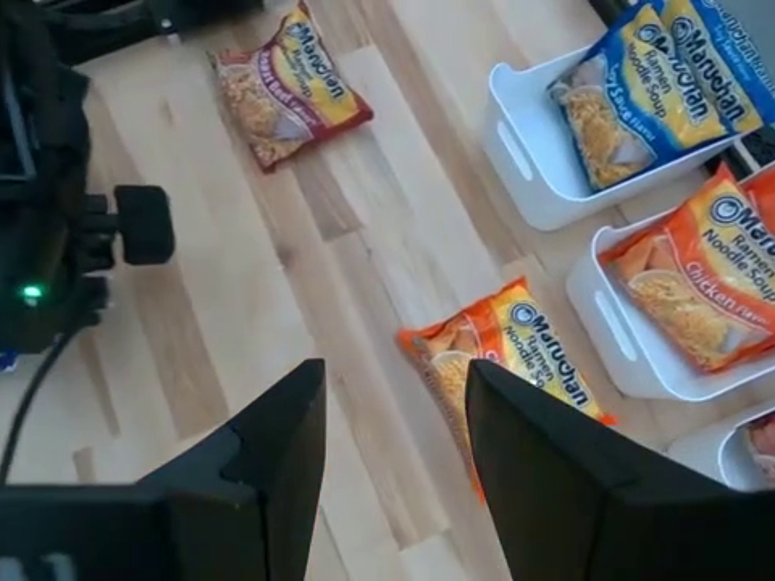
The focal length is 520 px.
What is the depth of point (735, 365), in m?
0.40
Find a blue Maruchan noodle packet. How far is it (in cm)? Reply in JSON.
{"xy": [641, 115], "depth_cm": 42.8}
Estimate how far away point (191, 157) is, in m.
0.51
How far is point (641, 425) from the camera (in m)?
0.43
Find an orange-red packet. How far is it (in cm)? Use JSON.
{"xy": [724, 291], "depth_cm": 39.2}
